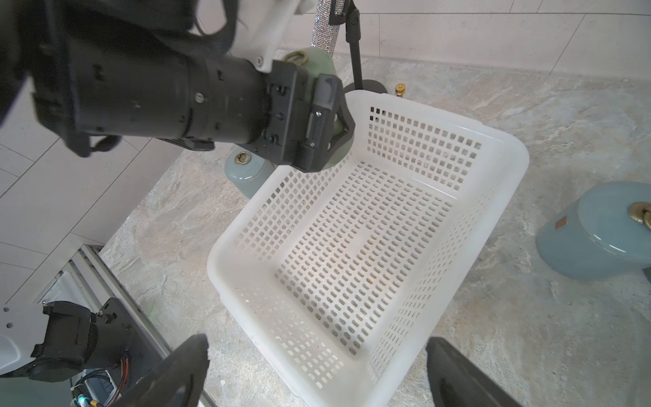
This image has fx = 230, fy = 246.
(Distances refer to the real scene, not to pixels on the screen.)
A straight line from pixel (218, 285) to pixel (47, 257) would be 57cm long.
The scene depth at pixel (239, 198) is 50cm.
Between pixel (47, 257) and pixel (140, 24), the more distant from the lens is pixel (47, 257).
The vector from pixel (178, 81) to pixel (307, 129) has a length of 9cm.
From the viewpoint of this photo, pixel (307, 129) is 18cm away.
